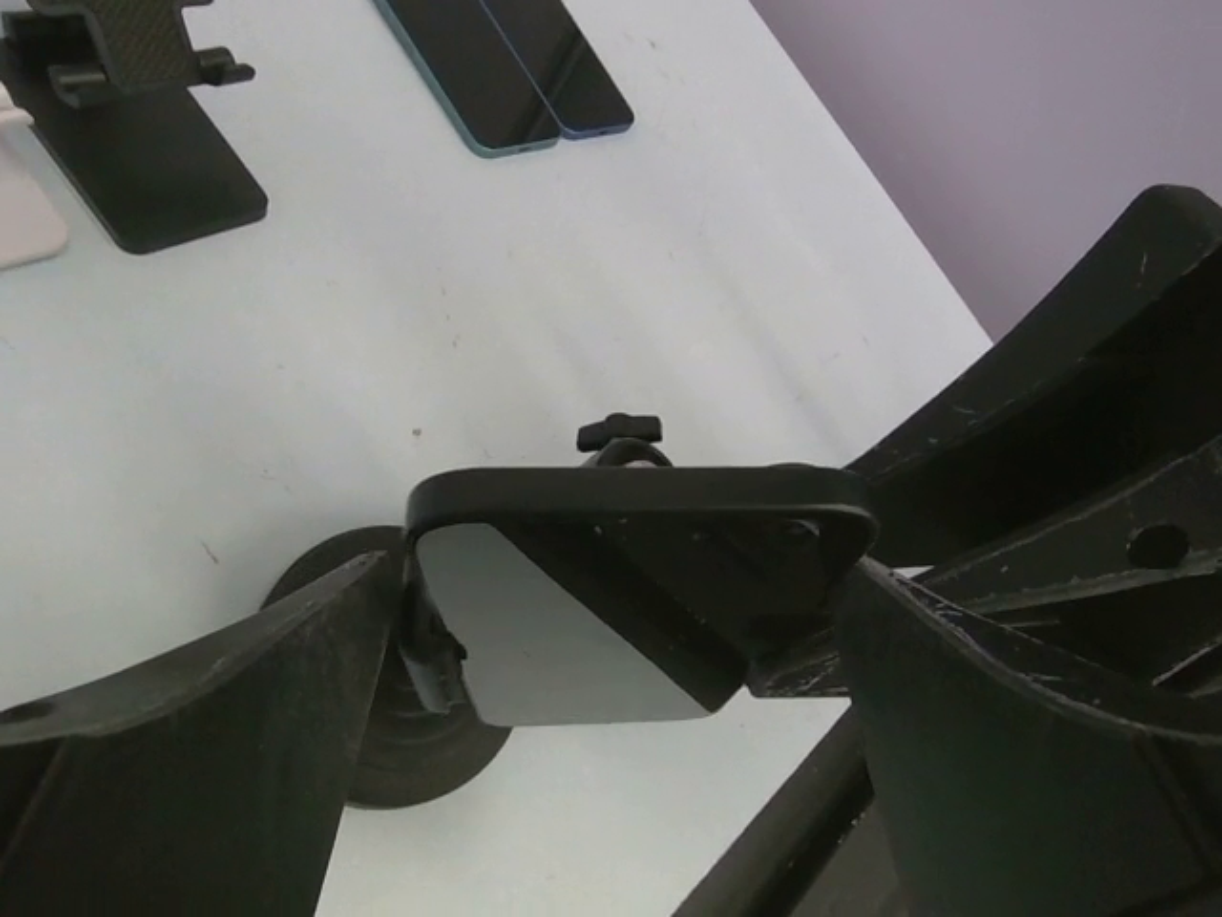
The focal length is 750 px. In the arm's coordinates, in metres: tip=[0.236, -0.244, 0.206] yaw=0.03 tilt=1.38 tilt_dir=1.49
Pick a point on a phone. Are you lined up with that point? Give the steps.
Phone: at (573, 621)
Going straight down, the gripper lands at: (608, 553)
Error right in the image: about -0.005 m
Error up in the image: about -0.014 m
Image right, in the arm's axes = (cos(yaw), sin(yaw)) = (cos(0.03), sin(0.03)) = (1.000, 0.030)
Image up, in the arm's axes = (-sin(yaw), cos(yaw)) = (-0.030, 1.000)
Move = error right * image right + error up * image up = -0.005 * (1.000, 0.030) + (-0.014) * (-0.030, 1.000) = (-0.005, -0.014) m
New position = tip + move = (0.236, -0.244) + (-0.005, -0.014) = (0.231, -0.258) m
Length of the move = sqrt((-0.005)^2 + (-0.014)^2) = 0.015 m
Lined up (within 0.02 m)? 0.015 < 0.02, so yes
